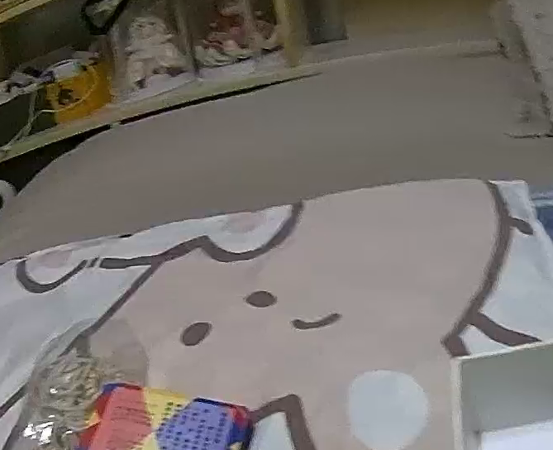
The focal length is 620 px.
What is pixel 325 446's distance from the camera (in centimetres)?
30.5

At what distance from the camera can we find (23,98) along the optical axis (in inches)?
46.67

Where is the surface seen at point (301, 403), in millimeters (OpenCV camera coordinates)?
(13, 101, 340)

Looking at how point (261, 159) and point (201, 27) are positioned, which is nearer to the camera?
point (261, 159)

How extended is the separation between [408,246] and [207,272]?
16.2 centimetres

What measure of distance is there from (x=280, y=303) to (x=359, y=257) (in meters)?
0.069

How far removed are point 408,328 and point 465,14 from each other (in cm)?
98.0

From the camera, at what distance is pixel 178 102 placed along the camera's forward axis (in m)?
1.092

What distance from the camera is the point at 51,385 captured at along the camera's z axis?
14.76 inches

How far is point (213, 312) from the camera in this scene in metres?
0.446

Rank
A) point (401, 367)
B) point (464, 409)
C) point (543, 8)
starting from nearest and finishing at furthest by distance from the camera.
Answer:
point (464, 409) < point (401, 367) < point (543, 8)

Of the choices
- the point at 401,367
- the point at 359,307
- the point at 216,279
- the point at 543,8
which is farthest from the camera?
the point at 543,8

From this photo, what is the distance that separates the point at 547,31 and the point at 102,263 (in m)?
0.568

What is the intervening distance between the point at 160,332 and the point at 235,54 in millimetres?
770

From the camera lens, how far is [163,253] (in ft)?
1.787

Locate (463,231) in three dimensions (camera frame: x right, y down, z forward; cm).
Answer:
(13.7, 0.2, 44.1)

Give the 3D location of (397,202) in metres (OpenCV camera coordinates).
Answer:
(0.099, -0.020, 0.505)

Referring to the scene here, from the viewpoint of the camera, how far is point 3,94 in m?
1.228

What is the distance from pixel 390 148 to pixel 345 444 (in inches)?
18.30

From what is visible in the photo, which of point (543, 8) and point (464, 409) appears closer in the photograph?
point (464, 409)

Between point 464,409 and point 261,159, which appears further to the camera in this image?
point 261,159

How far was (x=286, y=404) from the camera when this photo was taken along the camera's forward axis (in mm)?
342

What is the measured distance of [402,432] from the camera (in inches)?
11.71
